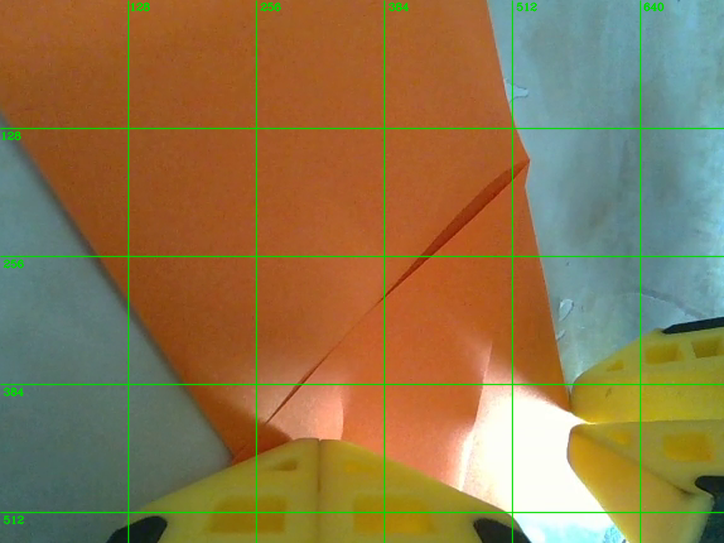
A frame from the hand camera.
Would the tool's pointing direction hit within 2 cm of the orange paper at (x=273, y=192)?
no

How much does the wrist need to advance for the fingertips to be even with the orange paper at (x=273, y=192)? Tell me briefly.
Looks like 1.0 cm.

